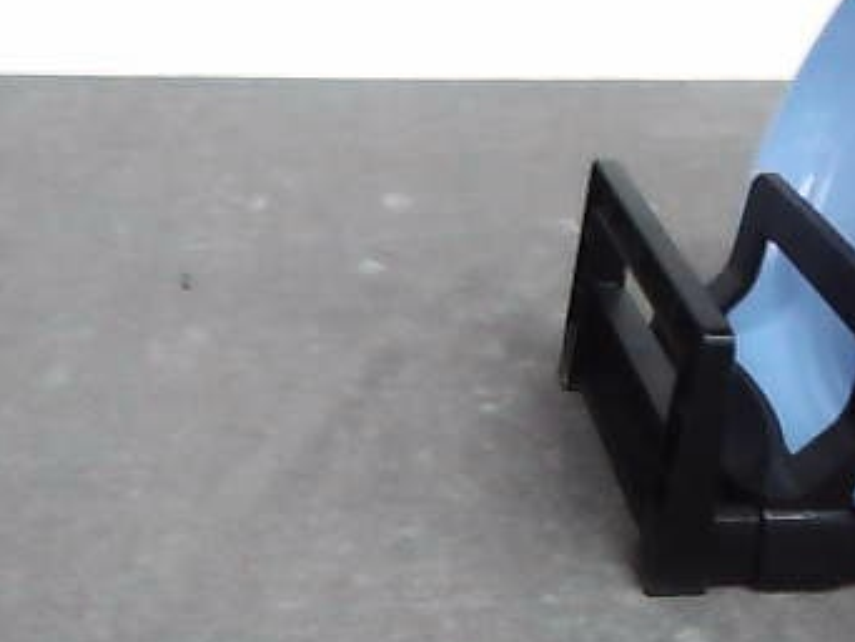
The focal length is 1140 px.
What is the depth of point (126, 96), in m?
0.657
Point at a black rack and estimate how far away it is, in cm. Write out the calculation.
Location: (733, 510)
Edges: (839, 239), (839, 583)
Size in pixels = 583 - 239 = 344 px
True size ≈ 9.4 cm
Depth = focal length · true size / size in pixels = 1140 · 9.4 / 344 = 31.2 cm
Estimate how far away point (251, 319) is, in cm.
43.9
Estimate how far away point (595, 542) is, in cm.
32.9
